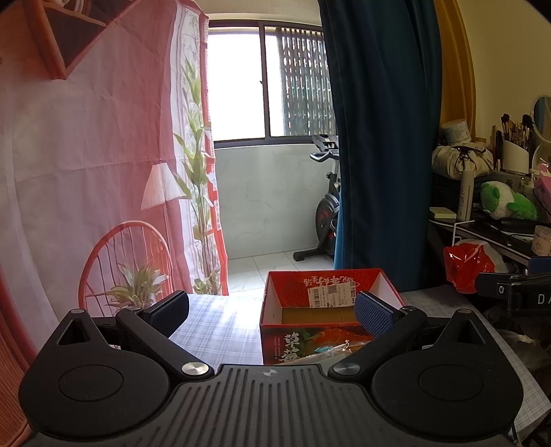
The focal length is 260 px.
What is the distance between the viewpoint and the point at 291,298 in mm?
688

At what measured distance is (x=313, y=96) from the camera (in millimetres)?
2271

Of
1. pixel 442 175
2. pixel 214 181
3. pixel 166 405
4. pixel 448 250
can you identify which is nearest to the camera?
pixel 166 405

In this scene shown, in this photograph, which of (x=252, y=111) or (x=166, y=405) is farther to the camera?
(x=252, y=111)

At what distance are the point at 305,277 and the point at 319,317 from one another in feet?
0.385

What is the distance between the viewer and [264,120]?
85.34 inches

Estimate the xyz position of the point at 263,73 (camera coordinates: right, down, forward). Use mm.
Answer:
(-66, -1460, 2038)

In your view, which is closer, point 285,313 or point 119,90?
point 119,90

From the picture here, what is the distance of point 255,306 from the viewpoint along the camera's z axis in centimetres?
74.8

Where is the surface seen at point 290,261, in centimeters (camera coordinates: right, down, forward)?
(16.6, 24.7, 222.1)

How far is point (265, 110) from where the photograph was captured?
7.023 feet

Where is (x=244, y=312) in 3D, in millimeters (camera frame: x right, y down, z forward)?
(-77, 230, 721)

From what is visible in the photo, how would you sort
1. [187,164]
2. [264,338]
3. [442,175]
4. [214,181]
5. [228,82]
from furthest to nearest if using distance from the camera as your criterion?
[228,82] → [214,181] → [187,164] → [442,175] → [264,338]

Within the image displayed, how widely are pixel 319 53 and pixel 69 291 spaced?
2753 mm

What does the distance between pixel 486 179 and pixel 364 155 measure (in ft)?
1.582

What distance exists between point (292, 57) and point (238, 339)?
2.484 m

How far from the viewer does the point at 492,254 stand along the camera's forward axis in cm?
48.6

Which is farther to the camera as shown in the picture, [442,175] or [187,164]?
[187,164]

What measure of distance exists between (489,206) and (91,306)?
104.7cm

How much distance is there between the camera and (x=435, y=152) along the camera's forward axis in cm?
75.0

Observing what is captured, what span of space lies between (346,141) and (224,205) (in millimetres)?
1664

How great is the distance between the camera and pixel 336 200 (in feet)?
6.244

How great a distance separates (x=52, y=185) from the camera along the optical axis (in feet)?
1.066
